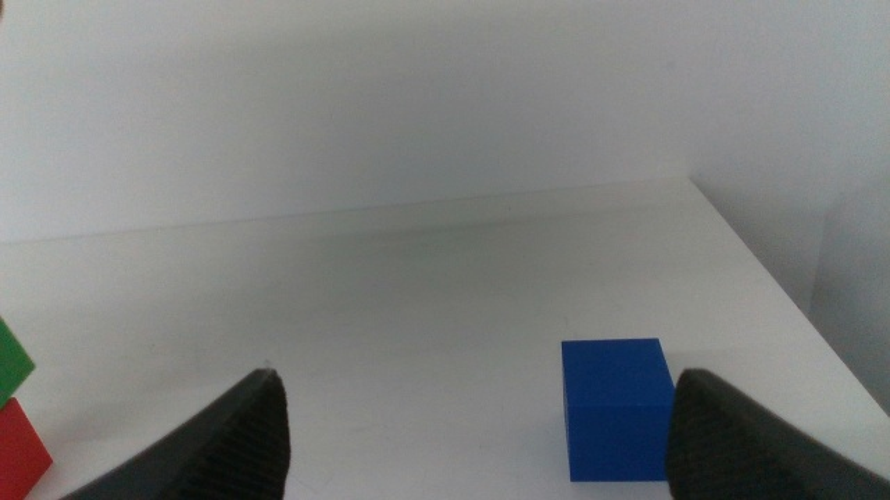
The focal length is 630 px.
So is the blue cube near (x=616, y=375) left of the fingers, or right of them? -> Pretty sure it's right.
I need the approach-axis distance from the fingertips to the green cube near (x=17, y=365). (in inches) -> 7.8in in the pointing direction.
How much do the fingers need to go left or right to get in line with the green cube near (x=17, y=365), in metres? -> Roughly 0.240m to the left.
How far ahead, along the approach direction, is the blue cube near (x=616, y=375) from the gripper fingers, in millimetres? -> 164mm forward.
